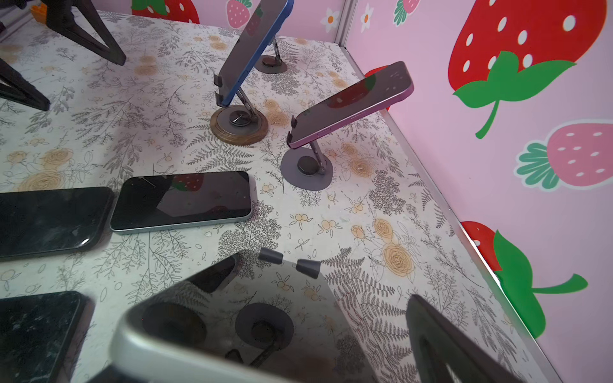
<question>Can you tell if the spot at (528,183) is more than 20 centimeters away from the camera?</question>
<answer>Yes</answer>
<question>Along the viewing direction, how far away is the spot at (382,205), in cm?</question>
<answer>32</answer>
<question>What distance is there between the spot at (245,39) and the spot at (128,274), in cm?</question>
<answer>29</answer>
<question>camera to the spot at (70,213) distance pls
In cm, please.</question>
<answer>22</answer>
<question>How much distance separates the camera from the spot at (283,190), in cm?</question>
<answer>30</answer>
